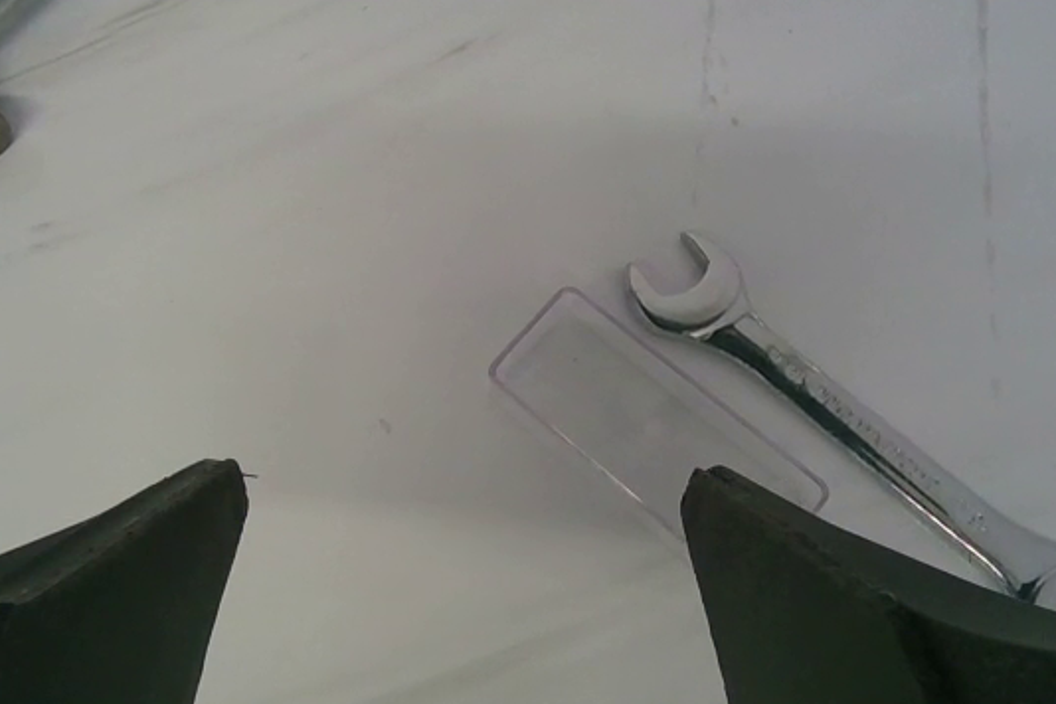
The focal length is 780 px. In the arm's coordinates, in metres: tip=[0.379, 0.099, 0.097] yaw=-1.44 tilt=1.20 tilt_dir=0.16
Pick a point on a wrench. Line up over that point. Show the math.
Wrench: pixel (1041, 570)
Going straight down, the gripper lands at: (482, 538)
Error right in the picture ≈ 0.152 m
Error up in the picture ≈ -0.010 m
Picture right, in the arm's axes = (cos(yaw), sin(yaw)) = (cos(-1.44), sin(-1.44)) = (0.130, -0.991)
Picture up, in the arm's axes = (-sin(yaw), cos(yaw)) = (0.991, 0.130)
Move = error right · picture right + error up · picture up = 0.152 · (0.130, -0.991) + (-0.010) · (0.991, 0.130) = (0.010, -0.152) m
New position = tip + move = (0.379, 0.099) + (0.010, -0.152) = (0.389, -0.053) m
Distance to move = √(0.010² + (-0.152)²) = 0.152 m
Already lined up (within 0.02 m)? 0.152 ≥ 0.02, so no
